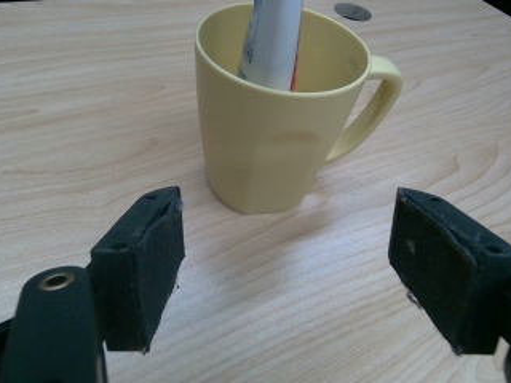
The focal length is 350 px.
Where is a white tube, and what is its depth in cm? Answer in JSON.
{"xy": [272, 39], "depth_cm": 13.6}
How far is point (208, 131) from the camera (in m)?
0.185
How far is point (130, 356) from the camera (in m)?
0.166
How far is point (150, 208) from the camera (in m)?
0.086
